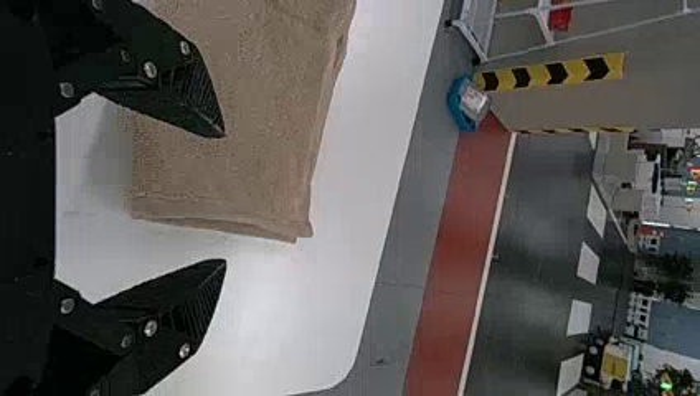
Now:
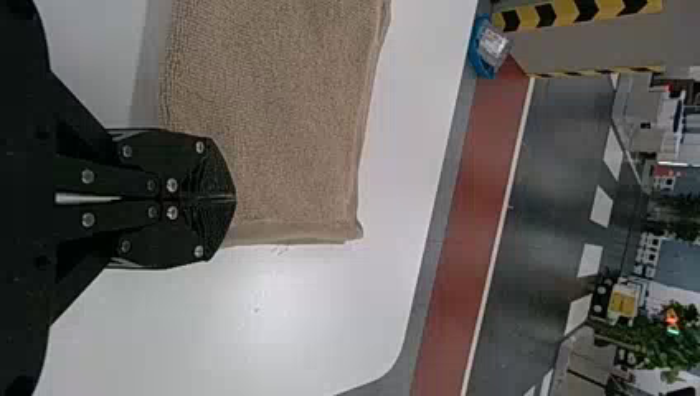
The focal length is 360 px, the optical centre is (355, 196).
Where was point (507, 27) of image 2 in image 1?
[487, 86]
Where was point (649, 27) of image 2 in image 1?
[613, 92]
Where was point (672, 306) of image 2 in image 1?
[666, 370]
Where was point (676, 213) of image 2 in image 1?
[663, 274]
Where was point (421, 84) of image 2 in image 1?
[377, 112]
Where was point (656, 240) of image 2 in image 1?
[645, 300]
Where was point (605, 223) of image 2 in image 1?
[592, 280]
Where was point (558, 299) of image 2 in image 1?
[547, 357]
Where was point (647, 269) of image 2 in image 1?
[639, 331]
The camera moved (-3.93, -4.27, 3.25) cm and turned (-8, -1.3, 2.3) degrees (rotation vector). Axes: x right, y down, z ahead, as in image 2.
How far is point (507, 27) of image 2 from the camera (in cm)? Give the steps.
Match in image 1: (487, 86)
Lens distortion: small
Corrected for the turn = (487, 86) rotated by (8, 1.3, -2.3) degrees = (498, 21)
Disparity in x = 498 - 507 = -9 px, too small to triangulate
Depth by eye ≈ 208.6 cm
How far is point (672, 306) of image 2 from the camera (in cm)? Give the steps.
Match in image 1: (666, 370)
Lens distortion: small
Corrected for the turn = (666, 370) rotated by (8, 1.3, -2.3) degrees = (669, 302)
Disparity in y = 302 - 306 = -4 px, too small to triangulate
Depth by eye ≈ 787.9 cm
